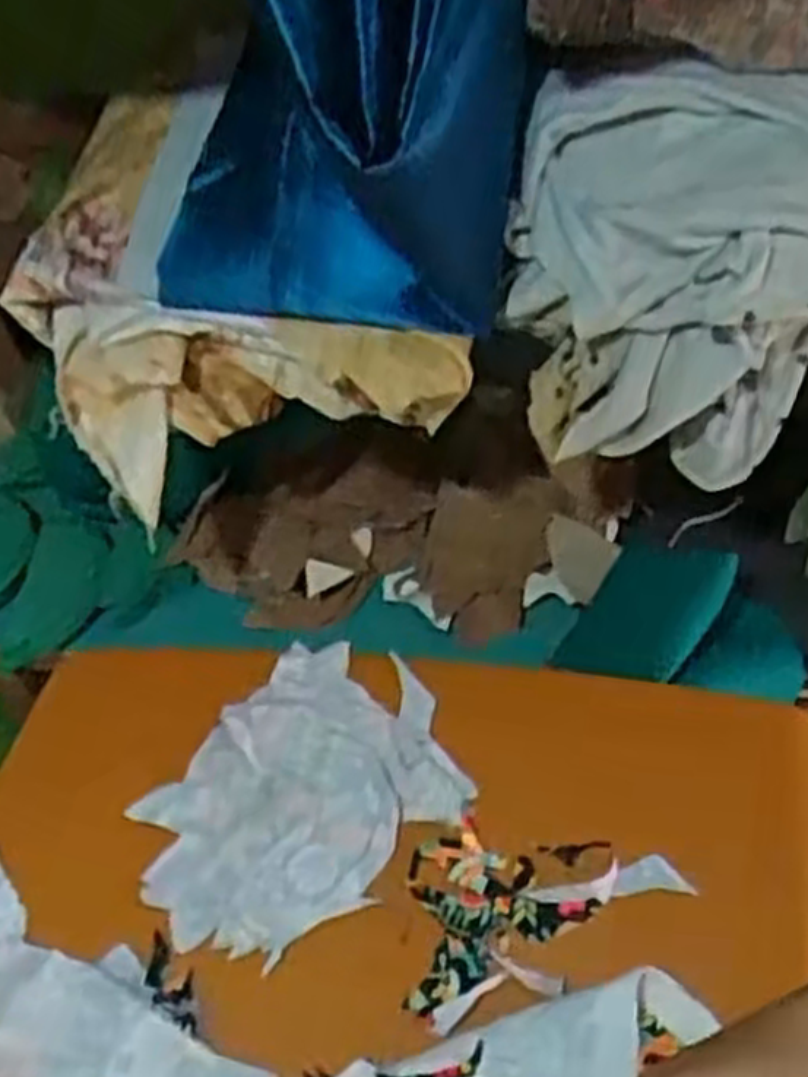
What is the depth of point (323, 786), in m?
0.632
